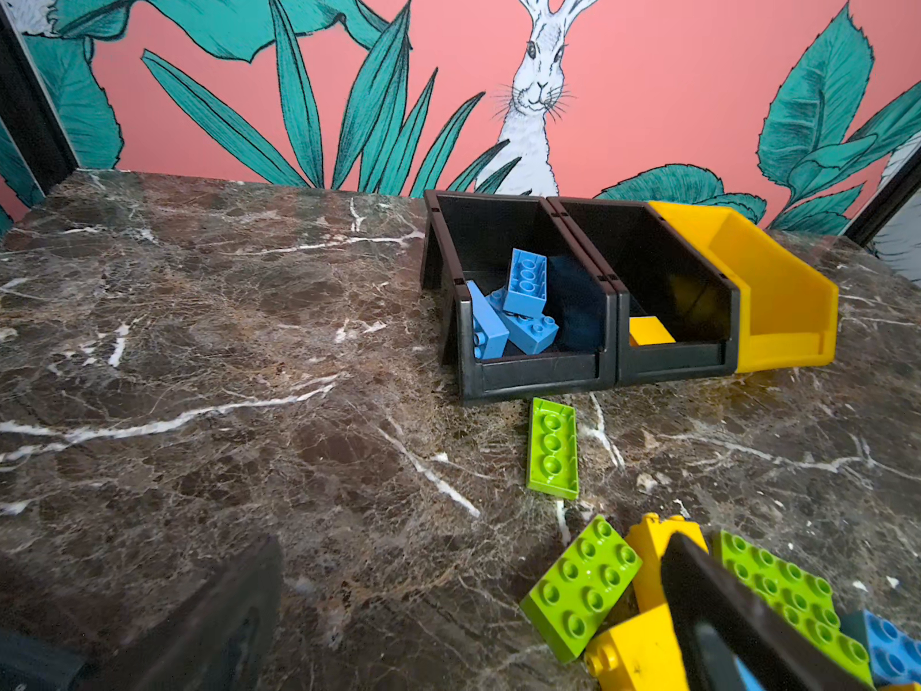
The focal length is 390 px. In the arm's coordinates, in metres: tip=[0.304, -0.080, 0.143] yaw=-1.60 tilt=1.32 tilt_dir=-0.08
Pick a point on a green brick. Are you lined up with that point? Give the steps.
Green brick: pixel (573, 598)
Spot straight below the gripper: (413, 676)
Error right in the image ~ 0.076 m
Error up in the image ~ 0.026 m
Image right, in the arm's axes = (cos(yaw), sin(yaw)) = (cos(-1.60), sin(-1.60)) = (-0.029, -1.000)
Image up, in the arm's axes = (-sin(yaw), cos(yaw)) = (1.000, -0.029)
Move = error right * image right + error up * image up = 0.076 * (-0.029, -1.000) + 0.026 * (1.000, -0.029) = (0.024, -0.077) m
Target = tip + move = (0.304, -0.080) + (0.024, -0.077) = (0.328, -0.157) m
Distance to move = sqrt(0.024**2 + (-0.077)**2) = 0.081 m
Lined up (within 0.02 m)? 0.081 >= 0.02, so no
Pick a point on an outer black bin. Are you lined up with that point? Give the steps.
Outer black bin: pixel (476, 231)
Spot straight below the gripper: (413, 676)
Error right in the image ~ 0.029 m
Error up in the image ~ 0.305 m
Image right, in the arm's axes = (cos(yaw), sin(yaw)) = (cos(-1.60), sin(-1.60)) = (-0.029, -1.000)
Image up, in the arm's axes = (-sin(yaw), cos(yaw)) = (1.000, -0.029)
Move = error right * image right + error up * image up = 0.029 * (-0.029, -1.000) + 0.305 * (1.000, -0.029) = (0.304, -0.038) m
Target = tip + move = (0.304, -0.080) + (0.304, -0.038) = (0.608, -0.118) m
Distance to move = sqrt(0.304**2 + (-0.038)**2) = 0.306 m
Lined up (within 0.02 m)? 0.306 >= 0.02, so no
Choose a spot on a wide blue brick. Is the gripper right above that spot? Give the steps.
Wide blue brick: pixel (492, 334)
Spot straight below the gripper: (413, 676)
Error right in the image ~ 0.041 m
Error up in the image ~ 0.186 m
Image right, in the arm's axes = (cos(yaw), sin(yaw)) = (cos(-1.60), sin(-1.60)) = (-0.029, -1.000)
Image up, in the arm's axes = (-sin(yaw), cos(yaw)) = (1.000, -0.029)
Move = error right * image right + error up * image up = 0.041 * (-0.029, -1.000) + 0.186 * (1.000, -0.029) = (0.185, -0.046) m
Target = tip + move = (0.304, -0.080) + (0.185, -0.046) = (0.489, -0.126) m
Distance to move = sqrt(0.185**2 + (-0.046)**2) = 0.191 m
Lined up (within 0.02 m)? 0.191 >= 0.02, so no
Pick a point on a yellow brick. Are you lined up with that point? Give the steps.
Yellow brick: pixel (649, 332)
Spot straight below the gripper: (413, 676)
Error right in the image ~ 0.180 m
Error up in the image ~ 0.211 m
Image right, in the arm's axes = (cos(yaw), sin(yaw)) = (cos(-1.60), sin(-1.60)) = (-0.029, -1.000)
Image up, in the arm's axes = (-sin(yaw), cos(yaw)) = (1.000, -0.029)
Move = error right * image right + error up * image up = 0.180 * (-0.029, -1.000) + 0.211 * (1.000, -0.029) = (0.206, -0.186) m
Target = tip + move = (0.304, -0.080) + (0.206, -0.186) = (0.510, -0.266) m
Distance to move = sqrt(0.206**2 + (-0.186)**2) = 0.278 m
Lined up (within 0.02 m)? 0.278 >= 0.02, so no
